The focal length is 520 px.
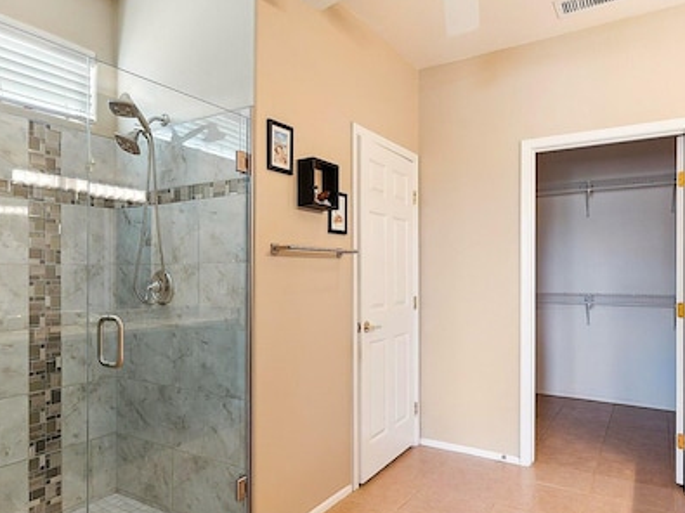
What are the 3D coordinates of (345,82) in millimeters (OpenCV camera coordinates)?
(17, -1014, 3072)

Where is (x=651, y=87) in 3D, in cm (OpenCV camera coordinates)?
(181, -99, 315)

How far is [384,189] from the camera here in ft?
11.2

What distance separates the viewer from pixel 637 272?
16.0 ft

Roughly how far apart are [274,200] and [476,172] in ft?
5.67

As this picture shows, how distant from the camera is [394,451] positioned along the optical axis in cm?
350

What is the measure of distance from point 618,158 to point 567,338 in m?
1.77

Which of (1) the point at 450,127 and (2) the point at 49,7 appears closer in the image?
(2) the point at 49,7

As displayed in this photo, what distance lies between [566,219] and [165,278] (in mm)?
4112

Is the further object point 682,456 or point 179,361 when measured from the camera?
point 682,456

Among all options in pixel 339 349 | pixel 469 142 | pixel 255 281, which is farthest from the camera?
pixel 469 142

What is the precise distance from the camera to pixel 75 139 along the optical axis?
2.39 m

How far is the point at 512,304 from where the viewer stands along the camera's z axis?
3490mm

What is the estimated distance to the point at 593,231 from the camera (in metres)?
5.09

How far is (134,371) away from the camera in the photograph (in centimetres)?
249

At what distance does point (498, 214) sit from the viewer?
3.55 meters

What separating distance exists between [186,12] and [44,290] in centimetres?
157

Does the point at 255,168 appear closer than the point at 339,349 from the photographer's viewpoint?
Yes

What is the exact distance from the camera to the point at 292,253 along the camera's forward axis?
2.60 meters

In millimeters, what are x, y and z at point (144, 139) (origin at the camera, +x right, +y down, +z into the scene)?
(-944, -555, 2469)

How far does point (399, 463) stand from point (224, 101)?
2.53 meters

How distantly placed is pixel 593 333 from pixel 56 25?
4978 millimetres

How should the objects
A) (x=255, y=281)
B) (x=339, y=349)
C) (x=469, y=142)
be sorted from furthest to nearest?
(x=469, y=142), (x=339, y=349), (x=255, y=281)
